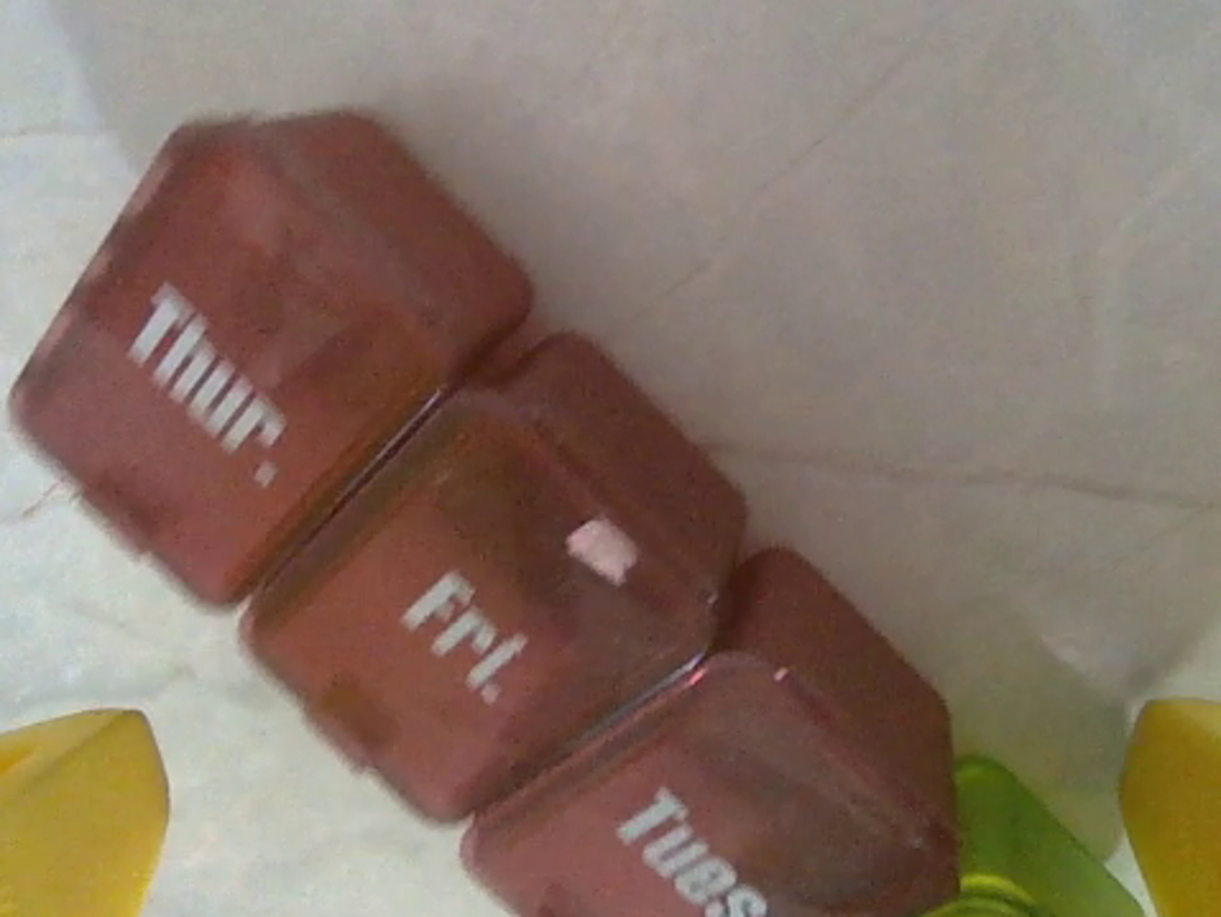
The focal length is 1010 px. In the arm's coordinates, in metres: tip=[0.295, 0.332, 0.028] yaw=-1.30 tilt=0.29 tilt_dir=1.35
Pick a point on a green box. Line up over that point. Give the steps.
Green box: at (1043, 890)
Where the gripper would land: (637, 760)
Gap right in the image ≈ 0.036 m
Gap up in the image ≈ -0.008 m
Image right, in the arm's axes = (cos(yaw), sin(yaw)) = (cos(-1.30), sin(-1.30)) = (0.267, -0.964)
Image up, in the arm's axes = (-sin(yaw), cos(yaw)) = (0.964, 0.267)
Move = gap right · image right + gap up · image up = 0.036 · (0.267, -0.964) + (-0.008) · (0.964, 0.267) = (0.002, -0.037) m
Target = tip + move = (0.295, 0.332) + (0.002, -0.037) = (0.297, 0.295) m
Distance to move = √(0.002² + (-0.037)²) = 0.037 m
Already lined up (within 0.02 m)? 0.037 ≥ 0.02, so no
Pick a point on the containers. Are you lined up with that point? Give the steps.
Containers: at (494, 637)
Where the gripper would land: (637, 760)
Gap right in the image ≈ -0.010 m
Gap up in the image ≈ 0.016 m
Image right, in the arm's axes = (cos(yaw), sin(yaw)) = (cos(-1.30), sin(-1.30)) = (0.267, -0.964)
Image up, in the arm's axes = (-sin(yaw), cos(yaw)) = (0.964, 0.267)
Move = gap right · image right + gap up · image up = -0.010 · (0.267, -0.964) + 0.016 · (0.964, 0.267) = (0.013, 0.014) m
Target = tip + move = (0.295, 0.332) + (0.013, 0.014) = (0.308, 0.346) m
Distance to move = √(0.013² + 0.014²) = 0.019 m
Lined up (within 0.02 m)? 0.019 < 0.02, so yes
